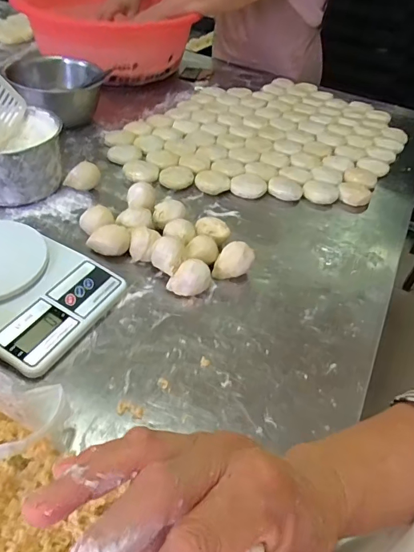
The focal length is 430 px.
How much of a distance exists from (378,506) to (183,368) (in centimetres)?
23.3

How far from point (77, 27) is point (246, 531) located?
972mm

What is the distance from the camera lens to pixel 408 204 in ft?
2.266

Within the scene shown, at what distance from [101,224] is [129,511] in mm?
434

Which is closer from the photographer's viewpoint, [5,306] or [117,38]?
[5,306]

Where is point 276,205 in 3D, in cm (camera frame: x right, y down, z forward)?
(10.8, -11.0, 66.9)

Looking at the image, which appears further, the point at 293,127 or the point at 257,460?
the point at 293,127

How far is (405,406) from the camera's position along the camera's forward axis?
31.3 cm

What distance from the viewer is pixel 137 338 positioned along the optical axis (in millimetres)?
472

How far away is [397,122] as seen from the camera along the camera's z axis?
0.904 meters

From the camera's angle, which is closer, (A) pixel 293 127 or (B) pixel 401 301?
(A) pixel 293 127

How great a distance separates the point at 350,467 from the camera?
0.863 ft

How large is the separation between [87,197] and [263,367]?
0.375 meters

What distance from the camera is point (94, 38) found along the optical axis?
893 millimetres

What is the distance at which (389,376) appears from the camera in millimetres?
1716

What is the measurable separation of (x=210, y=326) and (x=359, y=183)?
0.397 m

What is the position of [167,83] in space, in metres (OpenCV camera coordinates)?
(-0.095, -0.459, 1.003)

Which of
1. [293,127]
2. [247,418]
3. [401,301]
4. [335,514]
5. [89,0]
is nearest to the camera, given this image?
[335,514]

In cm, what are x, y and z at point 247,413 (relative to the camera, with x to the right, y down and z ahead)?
(3.9, 13.2, 41.5)

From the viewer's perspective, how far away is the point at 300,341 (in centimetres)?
48.2

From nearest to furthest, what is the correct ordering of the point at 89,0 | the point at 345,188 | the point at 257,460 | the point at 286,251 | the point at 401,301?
the point at 257,460
the point at 286,251
the point at 345,188
the point at 89,0
the point at 401,301

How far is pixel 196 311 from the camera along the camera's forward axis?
50.6 centimetres

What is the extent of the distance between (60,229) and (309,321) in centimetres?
35.2
